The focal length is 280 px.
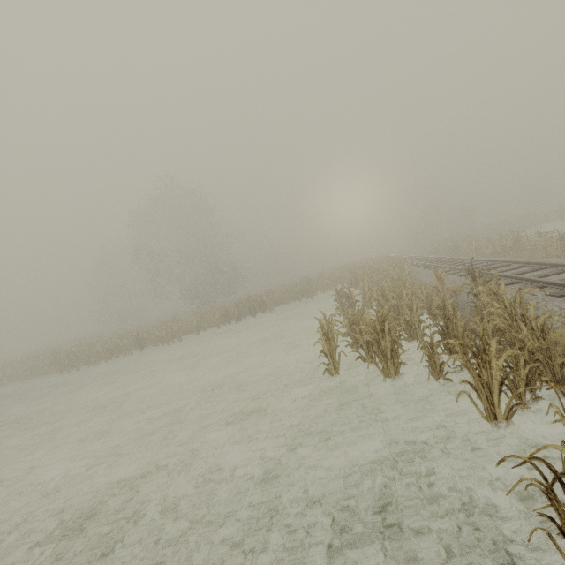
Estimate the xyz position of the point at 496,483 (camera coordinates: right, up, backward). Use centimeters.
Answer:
(295, -277, -389)

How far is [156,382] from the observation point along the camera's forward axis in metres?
13.0

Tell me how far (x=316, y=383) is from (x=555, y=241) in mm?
15396

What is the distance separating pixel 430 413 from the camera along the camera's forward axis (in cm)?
572

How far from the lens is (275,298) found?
91.9 feet

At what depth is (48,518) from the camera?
5668 millimetres

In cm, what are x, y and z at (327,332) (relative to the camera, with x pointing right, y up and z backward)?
(128, -140, -795)

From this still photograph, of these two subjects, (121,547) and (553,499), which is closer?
(553,499)

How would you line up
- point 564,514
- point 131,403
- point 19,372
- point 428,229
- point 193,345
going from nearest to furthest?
1. point 564,514
2. point 131,403
3. point 193,345
4. point 19,372
5. point 428,229

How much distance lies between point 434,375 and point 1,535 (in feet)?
30.6

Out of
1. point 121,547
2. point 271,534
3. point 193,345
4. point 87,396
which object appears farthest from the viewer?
point 193,345

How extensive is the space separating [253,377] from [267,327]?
336 inches

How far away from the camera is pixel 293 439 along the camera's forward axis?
6.08 m

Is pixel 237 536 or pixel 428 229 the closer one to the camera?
pixel 237 536

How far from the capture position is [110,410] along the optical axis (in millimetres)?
10891

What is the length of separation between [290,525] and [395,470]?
1.86 meters

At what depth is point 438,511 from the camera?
3725 millimetres

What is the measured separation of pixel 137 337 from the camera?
22.4m

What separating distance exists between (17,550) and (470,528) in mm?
7421

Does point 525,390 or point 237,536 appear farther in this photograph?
point 525,390

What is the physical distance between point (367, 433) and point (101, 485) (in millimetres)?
5963
